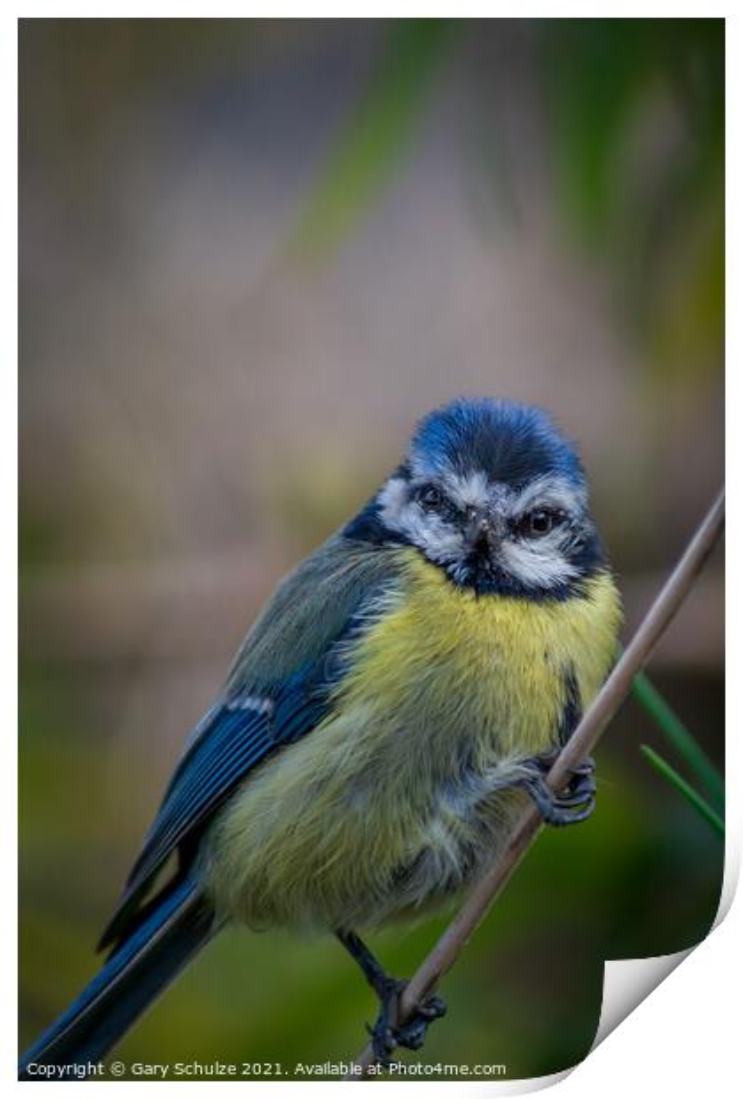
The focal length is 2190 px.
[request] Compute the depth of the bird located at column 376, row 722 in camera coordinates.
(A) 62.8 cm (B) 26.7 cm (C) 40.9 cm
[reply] (B) 26.7 cm
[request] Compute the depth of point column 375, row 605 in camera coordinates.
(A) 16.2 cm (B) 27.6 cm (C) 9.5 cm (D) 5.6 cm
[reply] (B) 27.6 cm
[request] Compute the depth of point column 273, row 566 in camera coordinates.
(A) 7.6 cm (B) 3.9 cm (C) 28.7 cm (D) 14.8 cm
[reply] (C) 28.7 cm
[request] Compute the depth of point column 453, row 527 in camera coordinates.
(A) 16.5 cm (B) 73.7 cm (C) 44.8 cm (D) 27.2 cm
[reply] (D) 27.2 cm
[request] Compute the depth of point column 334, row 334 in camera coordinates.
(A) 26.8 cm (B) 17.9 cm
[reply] (A) 26.8 cm
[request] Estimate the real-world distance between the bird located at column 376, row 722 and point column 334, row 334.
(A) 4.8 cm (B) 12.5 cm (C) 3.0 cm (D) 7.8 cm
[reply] (A) 4.8 cm
